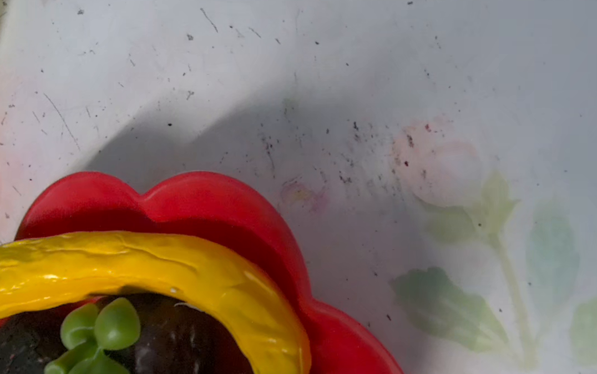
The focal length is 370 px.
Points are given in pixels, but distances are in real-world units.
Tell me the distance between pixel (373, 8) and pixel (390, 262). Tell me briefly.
11.9cm
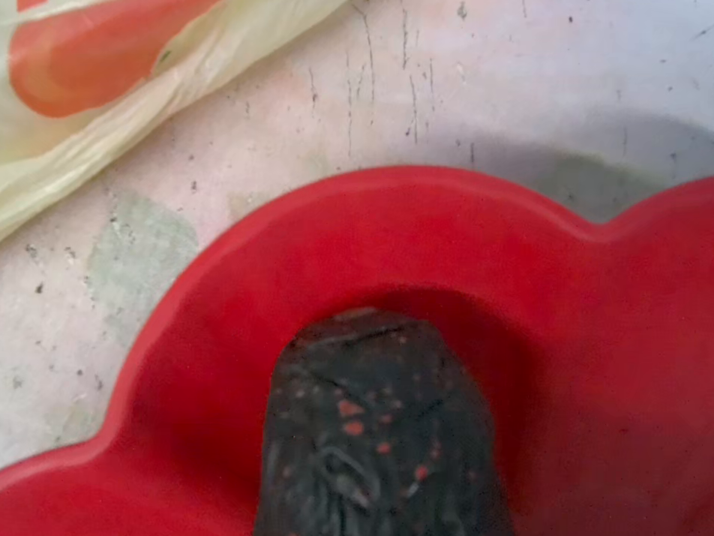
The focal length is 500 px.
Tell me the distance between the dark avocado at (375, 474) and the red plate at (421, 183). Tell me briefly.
4.4cm
